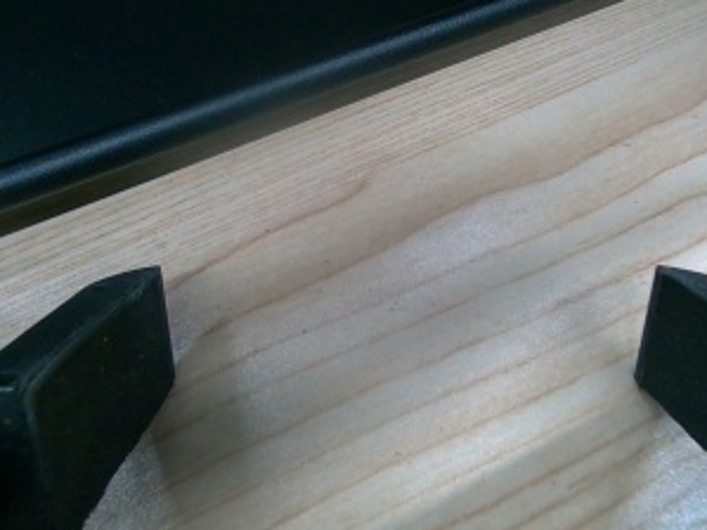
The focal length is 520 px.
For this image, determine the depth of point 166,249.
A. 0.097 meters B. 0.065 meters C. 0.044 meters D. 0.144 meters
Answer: D
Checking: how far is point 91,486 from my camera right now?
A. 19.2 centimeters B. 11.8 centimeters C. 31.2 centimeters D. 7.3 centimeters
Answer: D
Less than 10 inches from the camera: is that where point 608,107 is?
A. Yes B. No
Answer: A
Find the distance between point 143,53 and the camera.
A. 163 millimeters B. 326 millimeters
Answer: A
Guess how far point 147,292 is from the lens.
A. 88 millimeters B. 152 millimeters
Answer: A
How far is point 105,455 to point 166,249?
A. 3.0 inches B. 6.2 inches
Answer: A
